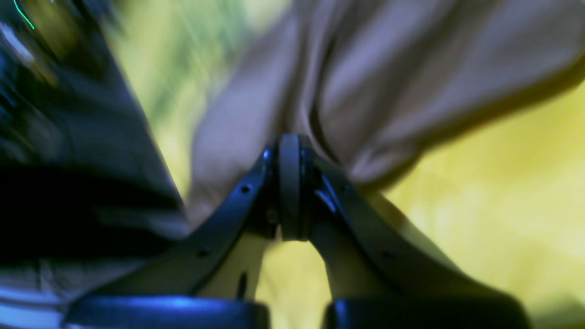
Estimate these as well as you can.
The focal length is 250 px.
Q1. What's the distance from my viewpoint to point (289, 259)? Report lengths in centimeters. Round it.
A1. 20 cm

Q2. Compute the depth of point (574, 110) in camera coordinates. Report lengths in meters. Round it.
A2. 0.12 m

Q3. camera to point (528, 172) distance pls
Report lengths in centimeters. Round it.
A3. 13 cm

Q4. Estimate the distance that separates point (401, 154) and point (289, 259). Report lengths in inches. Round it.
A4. 4 in

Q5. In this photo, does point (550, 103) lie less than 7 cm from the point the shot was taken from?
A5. Nope

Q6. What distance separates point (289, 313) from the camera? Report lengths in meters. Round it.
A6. 0.19 m

